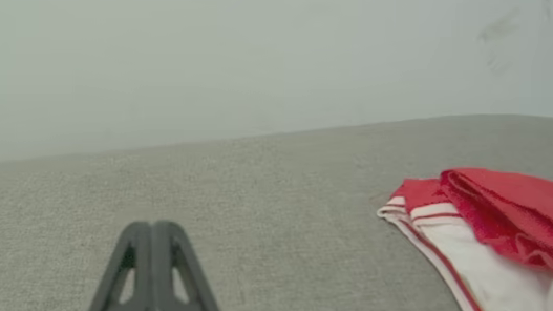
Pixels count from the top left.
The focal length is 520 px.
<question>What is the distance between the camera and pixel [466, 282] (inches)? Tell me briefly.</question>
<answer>The camera is separated from pixel [466, 282] by 10.8 inches.</answer>
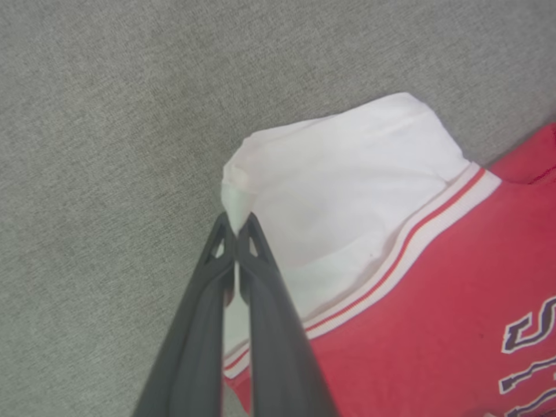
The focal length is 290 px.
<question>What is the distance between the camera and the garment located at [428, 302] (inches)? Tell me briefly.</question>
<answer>The camera is separated from the garment located at [428, 302] by 6.6 inches.</answer>
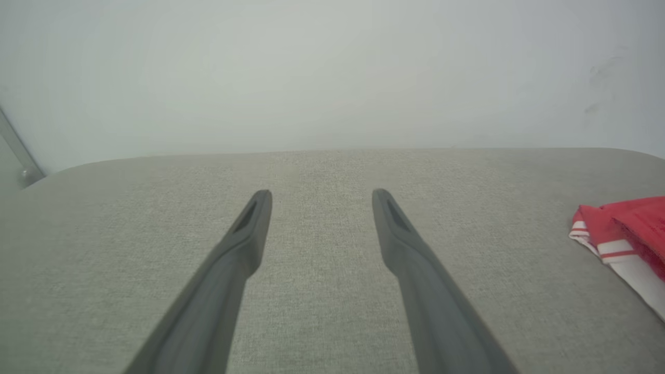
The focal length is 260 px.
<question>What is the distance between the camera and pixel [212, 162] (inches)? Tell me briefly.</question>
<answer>The camera is separated from pixel [212, 162] by 15.0 inches.</answer>
